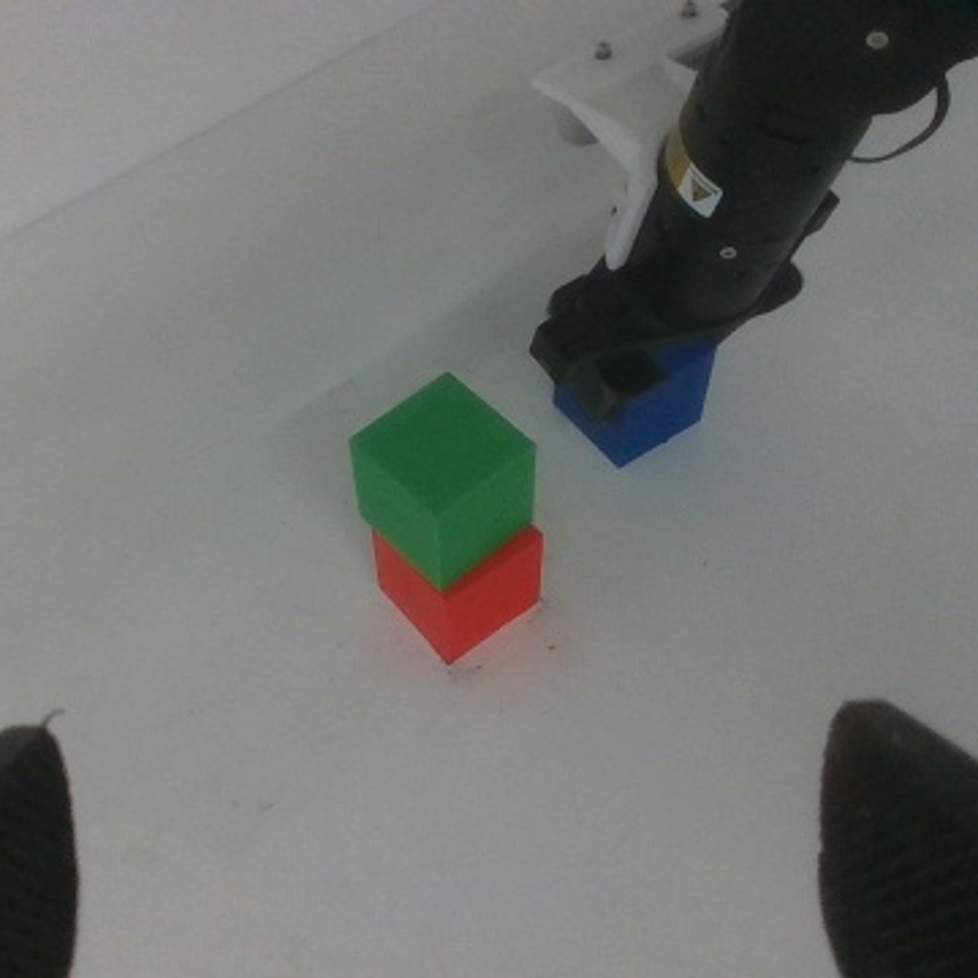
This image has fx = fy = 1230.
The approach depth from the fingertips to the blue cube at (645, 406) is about 401 millimetres.
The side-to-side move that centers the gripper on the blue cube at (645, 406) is 99 millimetres to the right.
